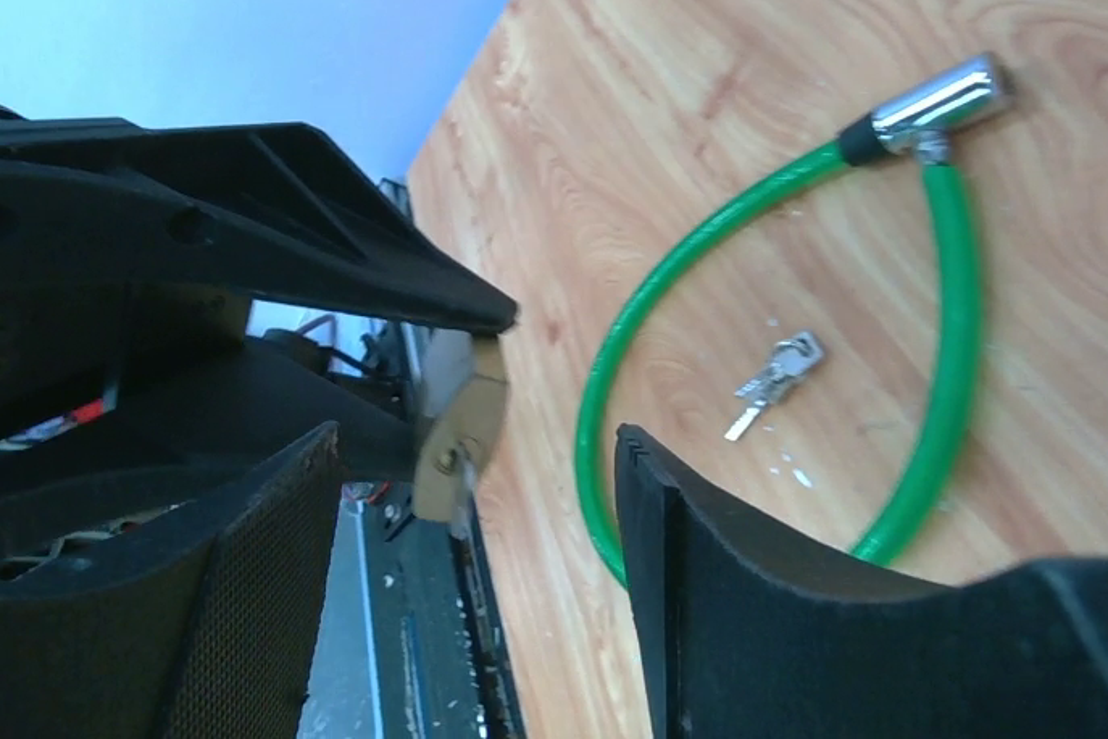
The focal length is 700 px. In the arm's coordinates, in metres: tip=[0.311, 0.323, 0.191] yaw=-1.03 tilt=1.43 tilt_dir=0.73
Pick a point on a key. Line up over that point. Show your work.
Key: at (799, 352)
Spot straight below the gripper: (877, 537)
Error right in the image ≈ -0.016 m
Error up in the image ≈ 0.078 m
Image right, in the arm's axes = (cos(yaw), sin(yaw)) = (cos(-1.03), sin(-1.03)) = (0.515, -0.857)
Image up, in the arm's axes = (-sin(yaw), cos(yaw)) = (0.857, 0.515)
Move = error right × image right + error up × image up = -0.016 × (0.515, -0.857) + 0.078 × (0.857, 0.515) = (0.059, 0.054) m
New position = tip + move = (0.311, 0.323) + (0.059, 0.054) = (0.370, 0.377) m
Distance to move = √(0.059² + 0.054²) = 0.080 m
Already lined up (within 0.02 m)? 0.080 ≥ 0.02, so no
